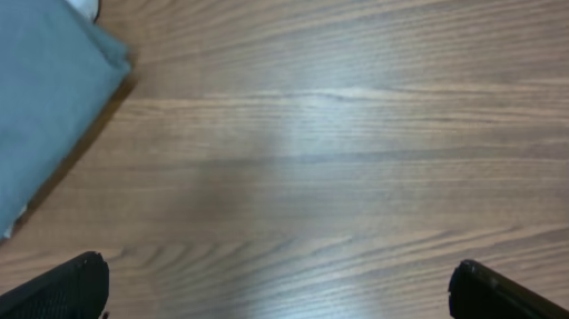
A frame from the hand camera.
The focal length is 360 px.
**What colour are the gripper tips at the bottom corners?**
The gripper tips are black.

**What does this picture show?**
A folded piece of fabric lies at the upper left of a wooden surface, with the tips of a gripper at the bottom corners.

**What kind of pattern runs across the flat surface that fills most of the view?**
Streaky wood grain

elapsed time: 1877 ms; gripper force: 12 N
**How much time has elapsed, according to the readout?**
The elapsed time is 1877 ms.

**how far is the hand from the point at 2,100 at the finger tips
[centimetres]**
around 35.8 cm

